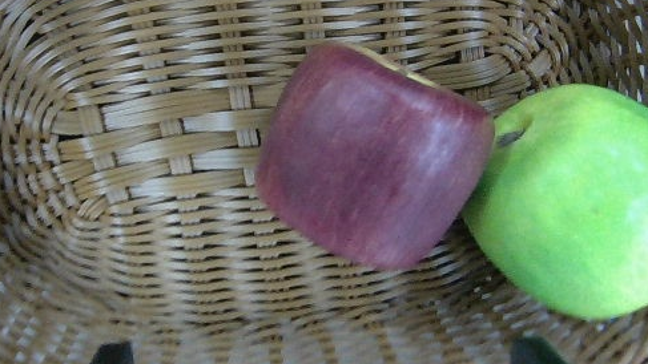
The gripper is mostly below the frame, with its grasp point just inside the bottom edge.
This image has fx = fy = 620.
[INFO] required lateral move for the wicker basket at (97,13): left
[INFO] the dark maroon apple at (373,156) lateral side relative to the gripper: right
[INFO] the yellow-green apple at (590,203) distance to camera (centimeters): 20
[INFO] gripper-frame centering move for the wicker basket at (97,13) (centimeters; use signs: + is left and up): 8, 9
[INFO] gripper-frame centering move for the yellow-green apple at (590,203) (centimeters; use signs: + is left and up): -9, 3
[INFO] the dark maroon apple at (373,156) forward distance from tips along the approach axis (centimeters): 4
